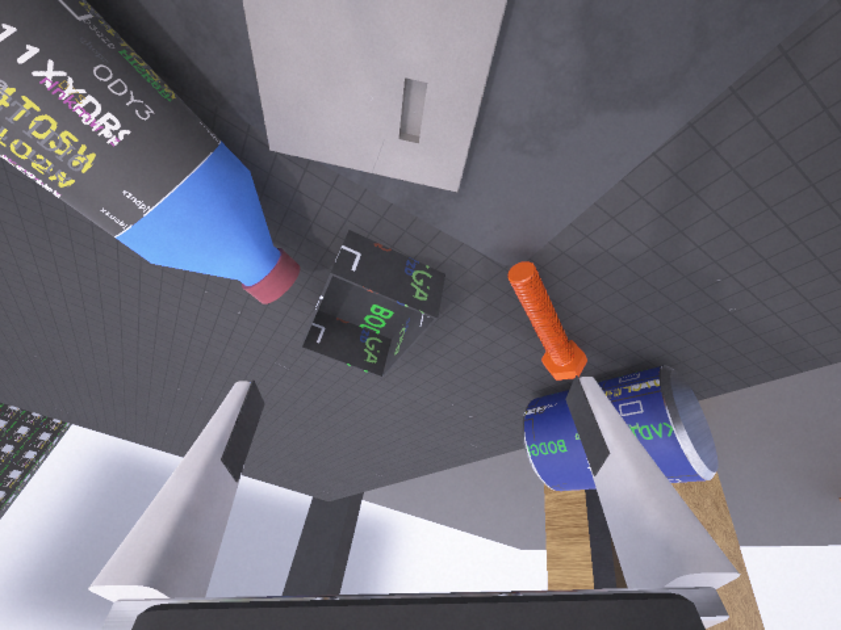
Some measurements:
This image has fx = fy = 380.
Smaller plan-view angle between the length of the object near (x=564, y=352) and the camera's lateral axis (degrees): 60
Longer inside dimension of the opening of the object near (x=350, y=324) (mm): 85
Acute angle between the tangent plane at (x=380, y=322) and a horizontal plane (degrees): 0
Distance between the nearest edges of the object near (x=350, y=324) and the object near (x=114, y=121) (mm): 15
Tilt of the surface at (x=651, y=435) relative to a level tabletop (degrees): 57
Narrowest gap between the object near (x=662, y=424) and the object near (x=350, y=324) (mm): 117
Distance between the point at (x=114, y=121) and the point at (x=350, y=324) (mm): 181
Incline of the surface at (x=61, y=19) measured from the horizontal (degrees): 87
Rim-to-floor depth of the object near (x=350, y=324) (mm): 34
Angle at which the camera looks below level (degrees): 38
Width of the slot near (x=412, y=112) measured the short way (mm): 9
